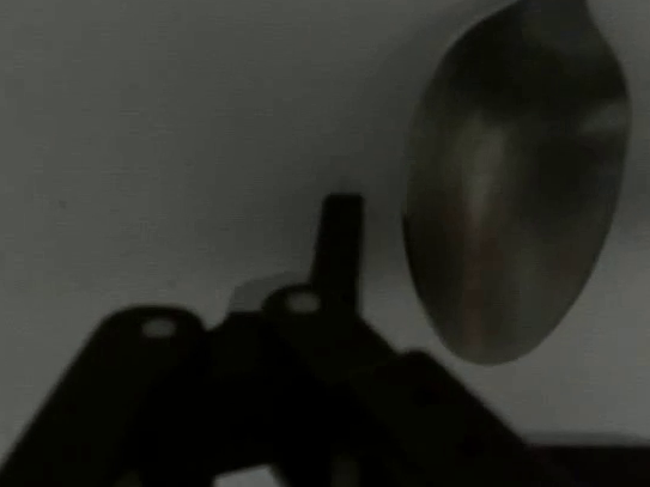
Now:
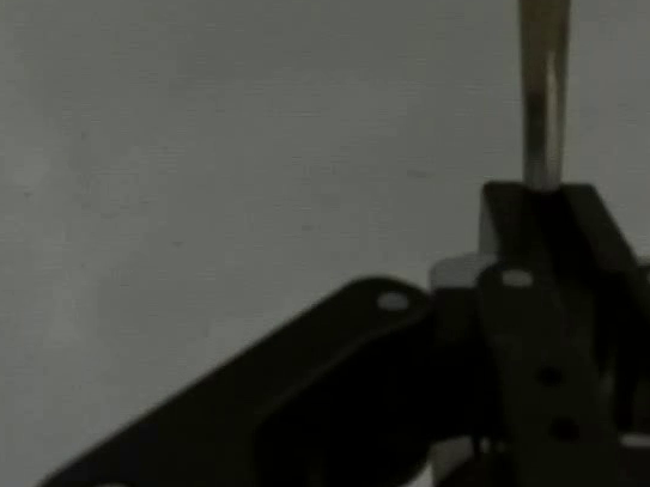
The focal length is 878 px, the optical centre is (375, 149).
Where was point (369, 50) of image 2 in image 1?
[284, 17]
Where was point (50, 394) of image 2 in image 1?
out of view
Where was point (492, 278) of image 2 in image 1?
on the gripper
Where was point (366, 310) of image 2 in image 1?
on the gripper
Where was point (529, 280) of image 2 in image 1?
on the gripper
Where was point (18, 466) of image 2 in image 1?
out of view
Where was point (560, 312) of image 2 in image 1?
on the gripper
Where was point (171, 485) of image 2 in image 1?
on the gripper
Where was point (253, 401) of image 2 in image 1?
on the gripper
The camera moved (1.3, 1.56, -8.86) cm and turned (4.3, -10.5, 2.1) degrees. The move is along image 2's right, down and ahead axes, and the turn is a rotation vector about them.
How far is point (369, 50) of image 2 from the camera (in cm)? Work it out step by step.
Match in image 1: (284, 17)
Lens distortion: small
With the camera's turn undone = (284, 17) rotated by (-4.3, 10.5, -2.1) degrees = (442, 85)
Shift in x = 442 − 369 = 73 px
Pixels from centre = 442 − 375 = 67 px
Depth = (focal length × move right − pixels from centre × move ahead) ÷ shift = (878 × 1.3 − 67 × (-8.86)) ÷ 73 = (1141.4 − (-593.62)) ÷ 73 = 1735.02 ÷ 73 = 23.8 cm
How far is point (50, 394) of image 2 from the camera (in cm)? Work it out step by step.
Match in image 1: out of view, so can't triangulate
Depth by eye ≈ 27.4 cm
